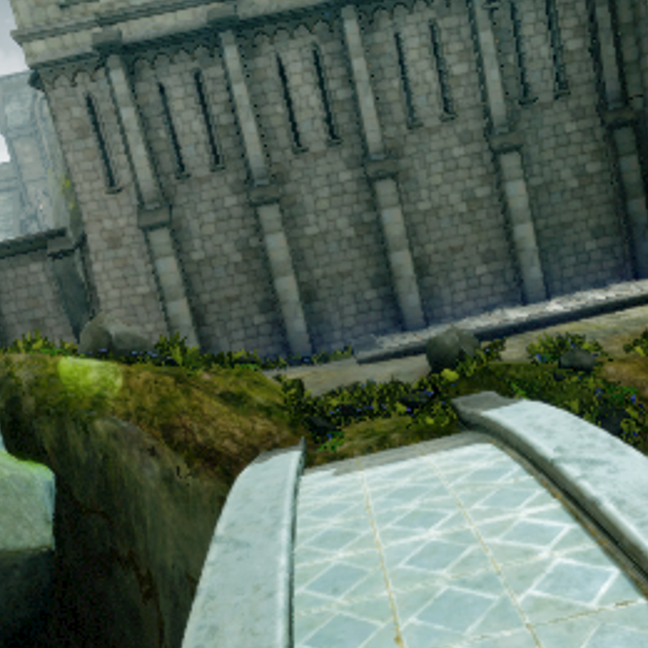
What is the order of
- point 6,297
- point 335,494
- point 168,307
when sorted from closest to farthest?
point 335,494 → point 168,307 → point 6,297

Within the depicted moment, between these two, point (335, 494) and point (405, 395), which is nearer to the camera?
point (335, 494)

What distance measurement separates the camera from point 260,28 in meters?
22.3

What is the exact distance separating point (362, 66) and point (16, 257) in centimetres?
1562

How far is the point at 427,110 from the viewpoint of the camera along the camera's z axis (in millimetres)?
22591

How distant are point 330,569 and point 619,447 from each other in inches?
111

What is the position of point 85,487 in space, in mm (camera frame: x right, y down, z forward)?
(-3374, 2403, 11456)

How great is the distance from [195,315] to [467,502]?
16156 millimetres

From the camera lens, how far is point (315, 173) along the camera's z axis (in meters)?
22.6

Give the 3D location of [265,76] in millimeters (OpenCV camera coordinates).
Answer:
(-1451, -6383, 22445)

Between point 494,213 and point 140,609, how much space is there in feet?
50.5

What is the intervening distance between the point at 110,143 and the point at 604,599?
20.0 metres

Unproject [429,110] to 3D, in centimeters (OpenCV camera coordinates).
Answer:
(298, -563, 2259)

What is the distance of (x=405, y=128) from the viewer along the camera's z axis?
22615 mm

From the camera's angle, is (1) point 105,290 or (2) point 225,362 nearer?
(2) point 225,362

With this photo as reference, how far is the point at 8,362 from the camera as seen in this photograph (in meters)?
12.4

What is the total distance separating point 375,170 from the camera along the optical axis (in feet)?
72.4

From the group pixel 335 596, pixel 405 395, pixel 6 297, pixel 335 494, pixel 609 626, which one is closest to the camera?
pixel 609 626

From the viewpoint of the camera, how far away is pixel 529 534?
633 cm

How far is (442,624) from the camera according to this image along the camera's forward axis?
528 cm

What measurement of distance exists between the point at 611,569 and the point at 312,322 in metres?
17.5

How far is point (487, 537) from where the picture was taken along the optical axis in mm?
6476

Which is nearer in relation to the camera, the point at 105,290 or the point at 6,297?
the point at 105,290
